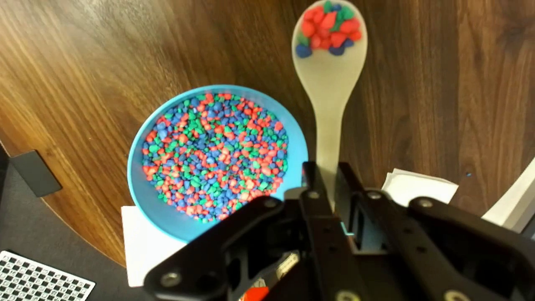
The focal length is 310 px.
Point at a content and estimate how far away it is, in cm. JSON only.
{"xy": [216, 143], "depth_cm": 32.8}
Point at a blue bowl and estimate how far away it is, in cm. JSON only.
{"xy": [177, 225], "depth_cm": 32.4}
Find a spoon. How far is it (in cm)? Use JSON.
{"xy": [327, 71], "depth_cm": 15.9}
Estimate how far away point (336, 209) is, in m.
0.165
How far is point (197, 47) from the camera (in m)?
0.313
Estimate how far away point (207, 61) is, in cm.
32.1
